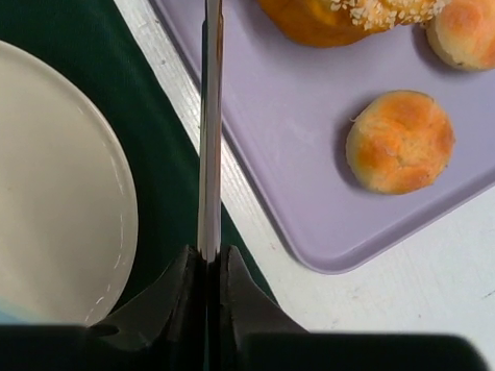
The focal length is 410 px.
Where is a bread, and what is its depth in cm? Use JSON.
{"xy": [400, 141], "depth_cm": 24.4}
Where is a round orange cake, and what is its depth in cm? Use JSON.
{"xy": [326, 0], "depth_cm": 18.5}
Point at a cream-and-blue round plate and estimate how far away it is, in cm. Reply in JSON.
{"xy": [16, 212], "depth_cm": 24.4}
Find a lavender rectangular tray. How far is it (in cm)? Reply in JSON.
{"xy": [292, 95], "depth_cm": 26.6}
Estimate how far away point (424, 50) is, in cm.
27.3
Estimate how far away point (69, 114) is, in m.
0.237
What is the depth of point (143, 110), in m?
0.247
